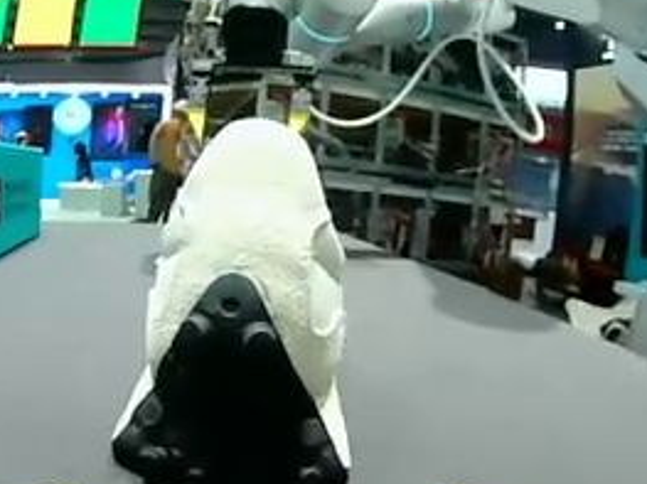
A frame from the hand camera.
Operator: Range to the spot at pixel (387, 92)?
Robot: ~2569 millimeters
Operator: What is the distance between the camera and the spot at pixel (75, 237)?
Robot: ~760 millimeters
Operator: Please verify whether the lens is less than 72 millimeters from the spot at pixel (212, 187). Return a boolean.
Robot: False
